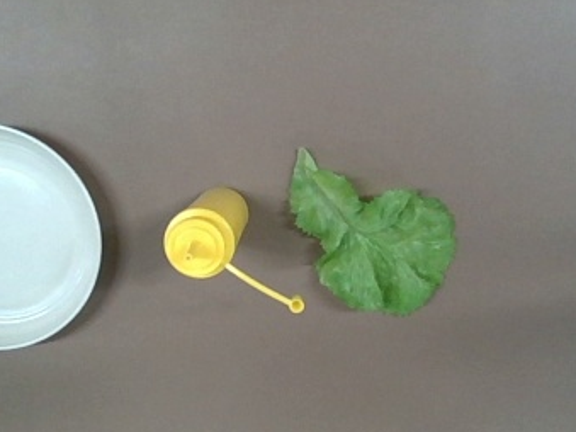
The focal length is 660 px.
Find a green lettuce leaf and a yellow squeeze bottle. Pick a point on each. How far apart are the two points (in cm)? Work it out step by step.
Green lettuce leaf: pixel (388, 245), depth ~ 56.5 cm
Yellow squeeze bottle: pixel (203, 233), depth ~ 42.6 cm
Difference across the image ~ 13.9 cm
Depth difference = 56.5 - 42.6 = 13.9 cm
Total distance = sqrt(difference across the image**2 + depth difference**2) = sqrt(13.9**2 + 13.9**2) = 19.7 cm
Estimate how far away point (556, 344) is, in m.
0.60
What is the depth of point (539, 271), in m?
0.58
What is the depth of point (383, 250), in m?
0.56
